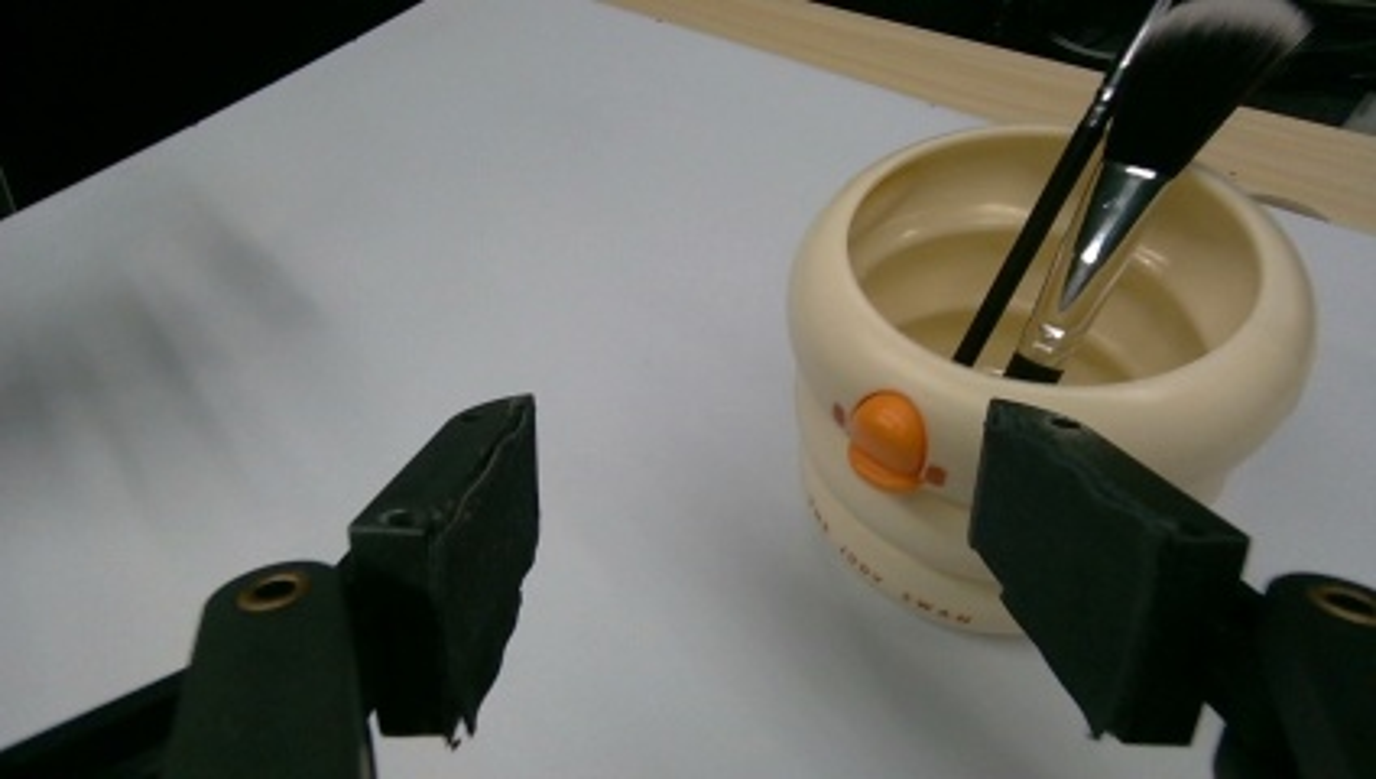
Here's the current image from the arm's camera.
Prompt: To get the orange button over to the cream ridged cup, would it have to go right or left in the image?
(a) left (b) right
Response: b

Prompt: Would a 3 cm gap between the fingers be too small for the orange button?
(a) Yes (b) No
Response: b

